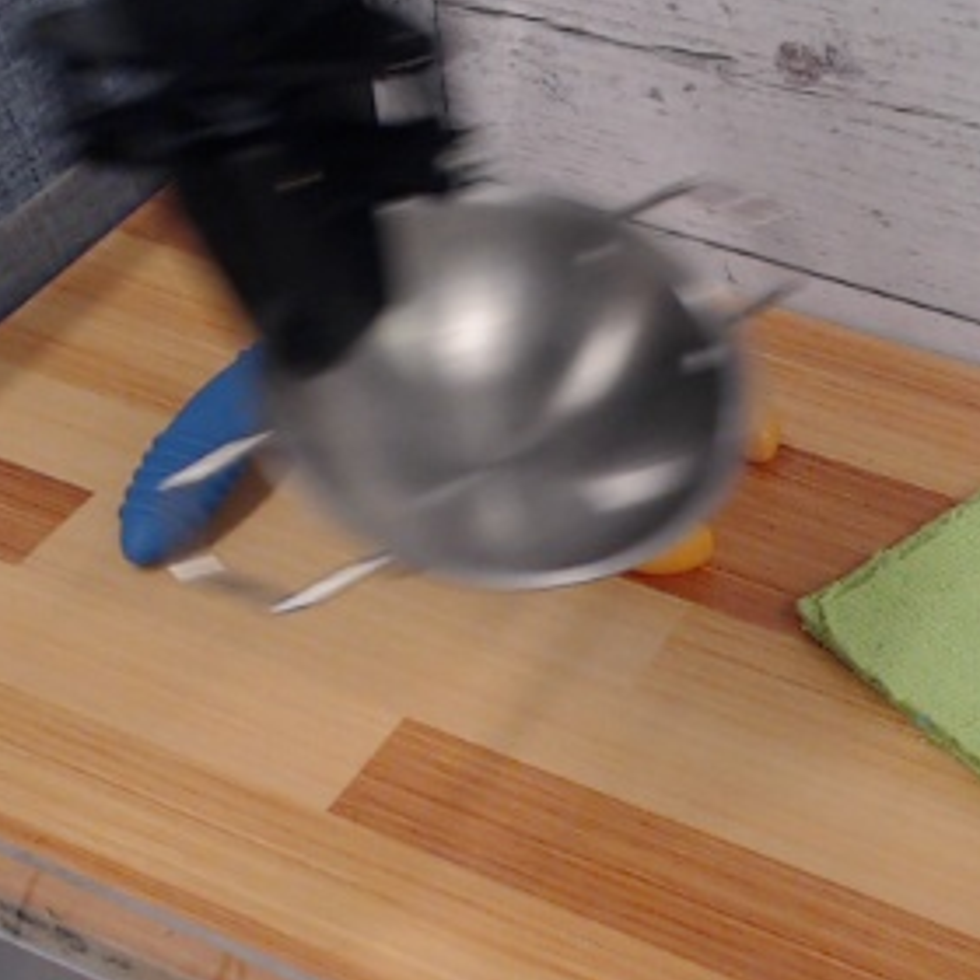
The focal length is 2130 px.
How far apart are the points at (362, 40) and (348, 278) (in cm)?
4.9
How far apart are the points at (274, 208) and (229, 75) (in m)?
0.03
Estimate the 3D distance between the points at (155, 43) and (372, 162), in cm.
4.4
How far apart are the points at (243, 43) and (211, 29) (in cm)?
0.6
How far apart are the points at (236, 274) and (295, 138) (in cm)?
4.1
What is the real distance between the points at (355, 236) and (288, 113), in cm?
3.2
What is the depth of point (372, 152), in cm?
38.7
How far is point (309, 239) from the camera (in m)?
0.40
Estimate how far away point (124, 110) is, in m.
0.42
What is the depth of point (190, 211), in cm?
41.0
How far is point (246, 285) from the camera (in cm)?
41.9
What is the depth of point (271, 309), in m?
0.42
